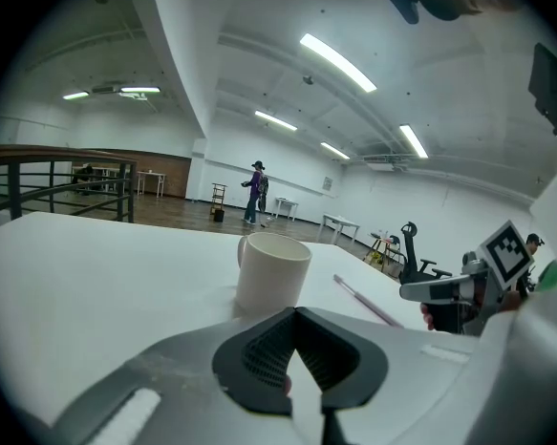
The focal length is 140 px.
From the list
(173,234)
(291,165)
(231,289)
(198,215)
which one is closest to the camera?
(231,289)

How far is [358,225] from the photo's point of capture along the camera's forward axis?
3.138 meters

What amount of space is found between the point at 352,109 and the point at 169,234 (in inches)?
151.01

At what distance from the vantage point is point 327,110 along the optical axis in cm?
309.9

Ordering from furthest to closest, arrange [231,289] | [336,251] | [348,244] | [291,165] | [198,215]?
[291,165], [348,244], [198,215], [336,251], [231,289]

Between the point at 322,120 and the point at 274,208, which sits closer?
the point at 322,120

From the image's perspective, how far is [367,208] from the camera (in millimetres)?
4642

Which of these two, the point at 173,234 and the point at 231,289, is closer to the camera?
the point at 231,289

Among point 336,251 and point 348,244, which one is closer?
point 336,251

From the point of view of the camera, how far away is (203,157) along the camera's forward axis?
4.183 m

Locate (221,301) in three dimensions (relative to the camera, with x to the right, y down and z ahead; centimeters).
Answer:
(-8.1, 10.7, 17.7)

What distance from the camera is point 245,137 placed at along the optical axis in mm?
4494

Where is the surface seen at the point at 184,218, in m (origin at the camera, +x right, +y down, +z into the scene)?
(-1.929, -0.116, 2.738)

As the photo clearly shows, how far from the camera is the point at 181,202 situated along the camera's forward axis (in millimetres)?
3954

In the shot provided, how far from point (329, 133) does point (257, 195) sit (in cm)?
299.8

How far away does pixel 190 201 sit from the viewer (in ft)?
14.362

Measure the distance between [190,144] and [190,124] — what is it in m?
0.663

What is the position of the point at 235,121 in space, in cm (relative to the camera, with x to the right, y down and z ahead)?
(-144.2, -332.4, 424.2)

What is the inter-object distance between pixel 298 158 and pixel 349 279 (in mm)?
5614

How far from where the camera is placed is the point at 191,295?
170 millimetres

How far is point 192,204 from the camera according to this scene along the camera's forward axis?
4.055 m

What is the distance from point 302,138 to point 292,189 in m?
1.914

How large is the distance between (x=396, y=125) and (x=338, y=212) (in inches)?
152.61
